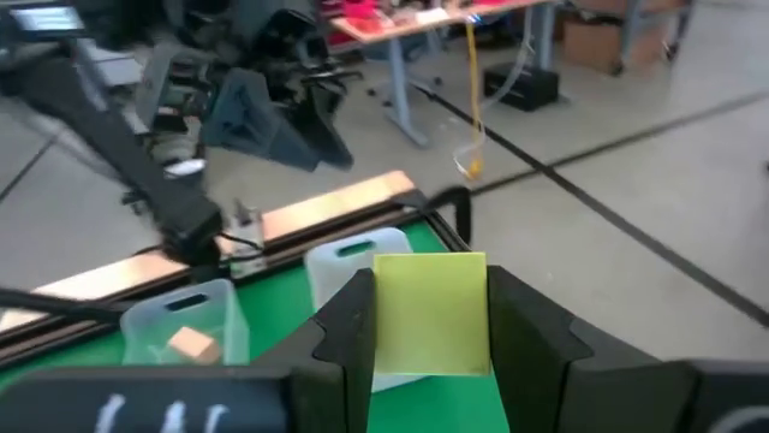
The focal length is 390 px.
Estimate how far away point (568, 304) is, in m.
1.44
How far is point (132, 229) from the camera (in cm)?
224.8
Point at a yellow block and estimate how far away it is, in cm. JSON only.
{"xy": [430, 284], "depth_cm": 9.5}
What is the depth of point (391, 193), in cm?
73.0
